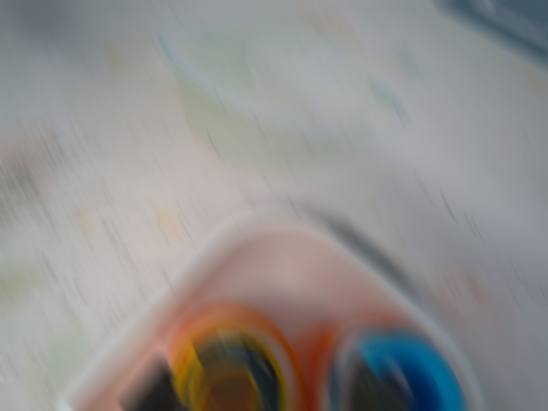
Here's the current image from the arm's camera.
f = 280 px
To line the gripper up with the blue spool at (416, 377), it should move 8.1 cm right and 4.4 cm down.
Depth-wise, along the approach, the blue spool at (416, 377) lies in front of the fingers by 2.9 cm.
